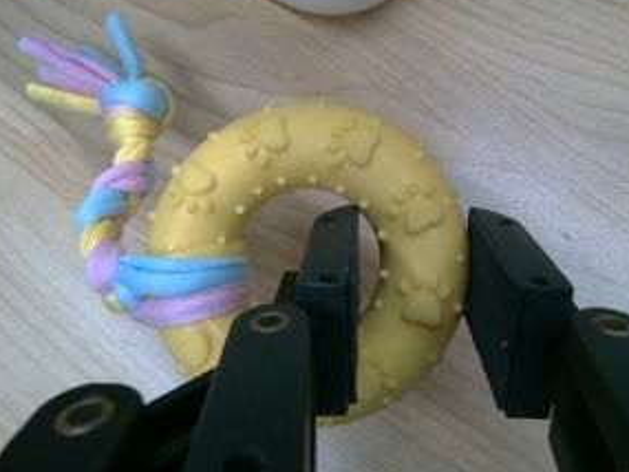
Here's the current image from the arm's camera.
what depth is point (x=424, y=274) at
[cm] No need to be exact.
9cm.
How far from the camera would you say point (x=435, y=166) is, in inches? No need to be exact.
4in.
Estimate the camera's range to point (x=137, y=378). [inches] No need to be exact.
6in.
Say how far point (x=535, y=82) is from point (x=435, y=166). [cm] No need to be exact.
8cm.
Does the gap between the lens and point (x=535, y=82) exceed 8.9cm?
Yes.
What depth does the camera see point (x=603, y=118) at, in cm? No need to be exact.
14cm.
